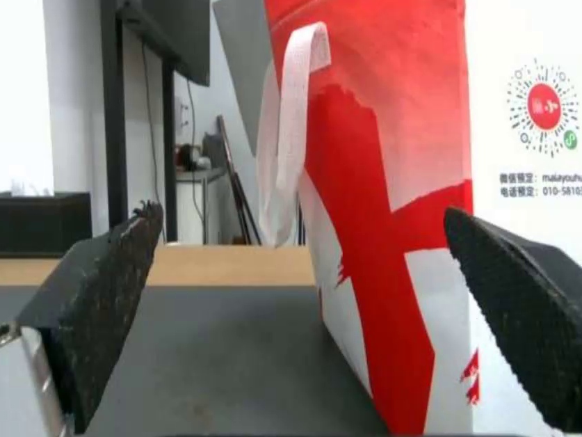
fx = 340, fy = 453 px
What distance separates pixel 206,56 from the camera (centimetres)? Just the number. 156.5
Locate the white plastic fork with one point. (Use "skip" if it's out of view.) skip
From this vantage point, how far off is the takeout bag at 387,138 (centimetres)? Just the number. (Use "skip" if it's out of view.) 22.5
